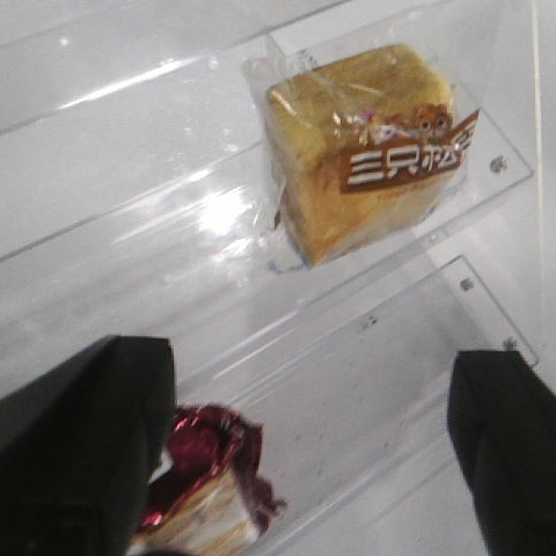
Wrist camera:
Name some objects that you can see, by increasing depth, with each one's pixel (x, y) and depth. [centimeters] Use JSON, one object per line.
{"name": "yellow packaged bread", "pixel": [364, 146], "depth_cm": 20.4}
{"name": "dark red snack packet", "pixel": [212, 498], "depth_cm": 20.8}

